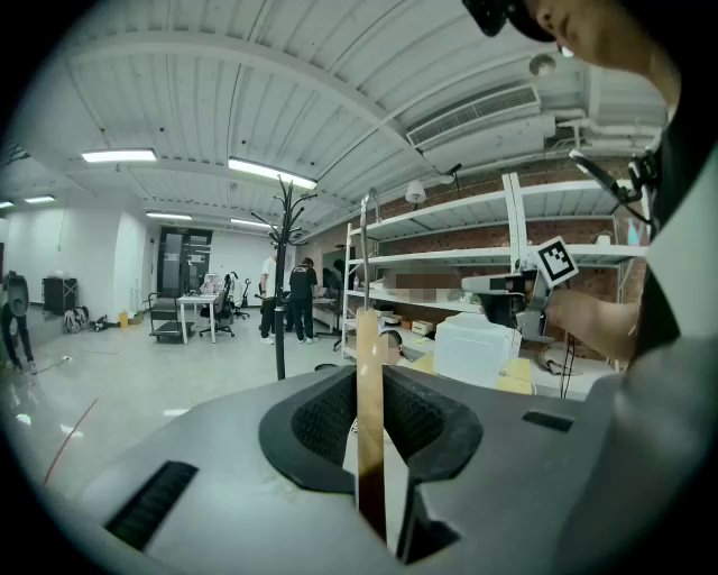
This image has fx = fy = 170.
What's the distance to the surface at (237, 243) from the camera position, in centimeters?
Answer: It's 480.2 cm away.
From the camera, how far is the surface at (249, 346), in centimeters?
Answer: Close to 247.5 cm.
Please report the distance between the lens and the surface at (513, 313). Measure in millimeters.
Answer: 262 mm from the camera.
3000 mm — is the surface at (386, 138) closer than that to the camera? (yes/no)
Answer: yes
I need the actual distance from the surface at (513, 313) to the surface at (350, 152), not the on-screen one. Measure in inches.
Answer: Around 100.1 in.
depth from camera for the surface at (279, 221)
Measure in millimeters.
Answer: Roughly 4312 mm from the viewpoint.
